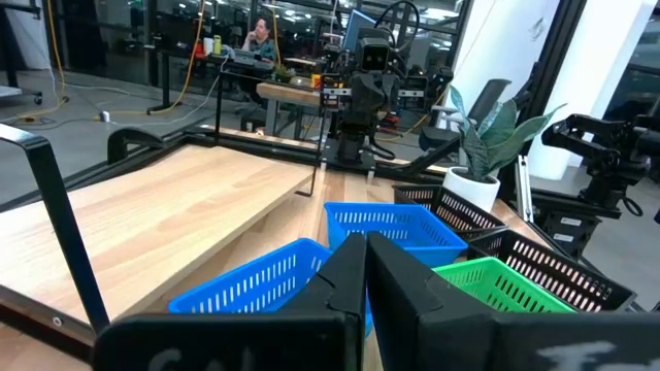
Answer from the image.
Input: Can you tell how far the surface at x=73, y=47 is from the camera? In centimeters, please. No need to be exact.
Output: About 383 cm.
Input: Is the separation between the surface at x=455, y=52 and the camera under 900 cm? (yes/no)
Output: Yes.
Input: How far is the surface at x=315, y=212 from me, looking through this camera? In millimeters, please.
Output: About 542 mm.
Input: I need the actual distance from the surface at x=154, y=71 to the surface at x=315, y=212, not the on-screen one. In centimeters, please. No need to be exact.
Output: About 440 cm.
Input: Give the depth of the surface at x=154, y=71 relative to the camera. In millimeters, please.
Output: About 4070 mm.
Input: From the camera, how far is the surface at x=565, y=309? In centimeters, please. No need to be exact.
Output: About 31 cm.
